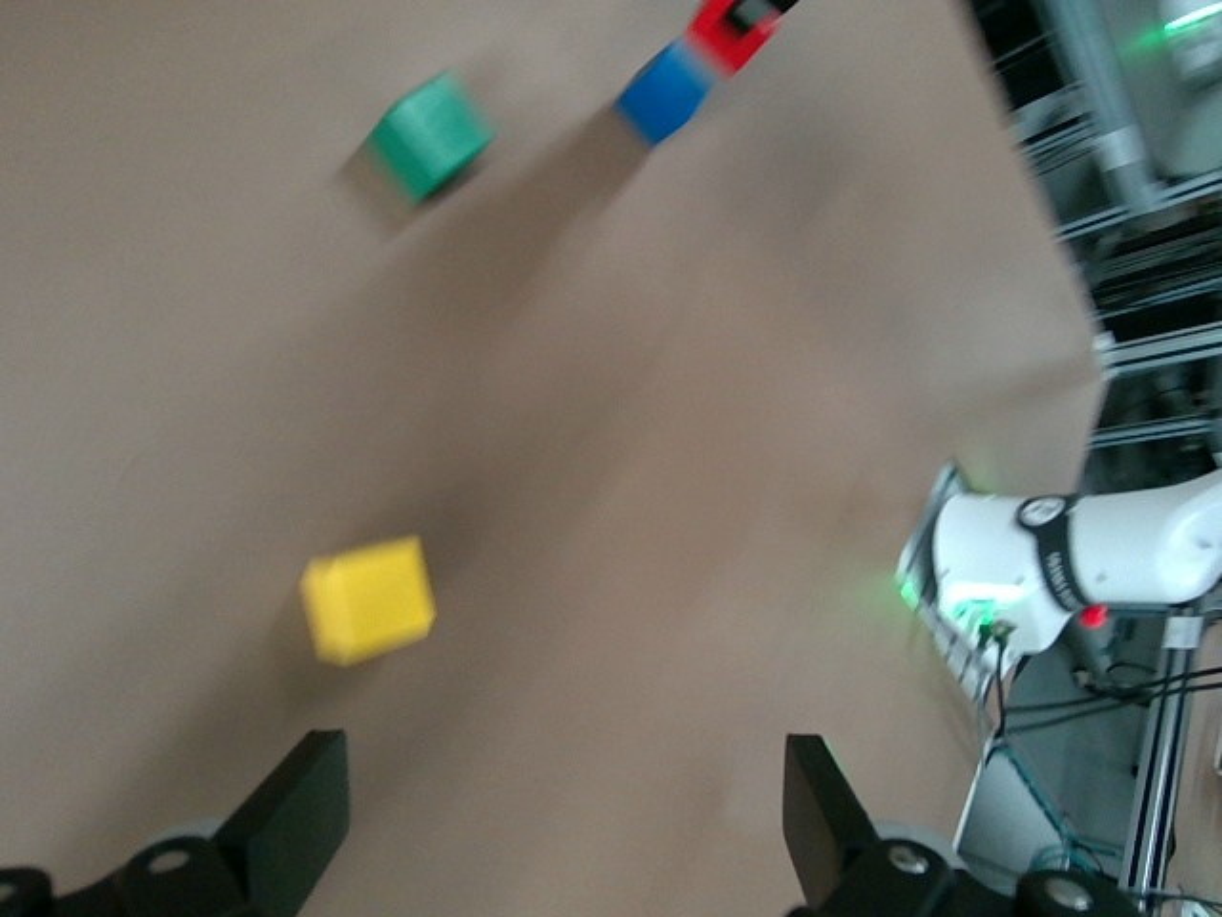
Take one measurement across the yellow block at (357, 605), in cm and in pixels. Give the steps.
Actual size: about 7.7 cm
Edges: (305, 619), (431, 586)
Size in the image = sqrt((431 - 305)^2 + (619 - 586)^2) = 130 px
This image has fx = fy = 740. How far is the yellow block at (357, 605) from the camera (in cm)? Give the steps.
Depth = focal length * actual size / size in the image = 740 * 7.7 / 130 = 43.8 cm
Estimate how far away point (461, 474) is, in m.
0.493
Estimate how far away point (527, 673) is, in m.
0.507
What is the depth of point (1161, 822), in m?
0.989
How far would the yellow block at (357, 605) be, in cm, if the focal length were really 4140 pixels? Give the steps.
Depth = focal length * actual size / size in the image = 4140 * 7.7 / 130 = 245.2 cm
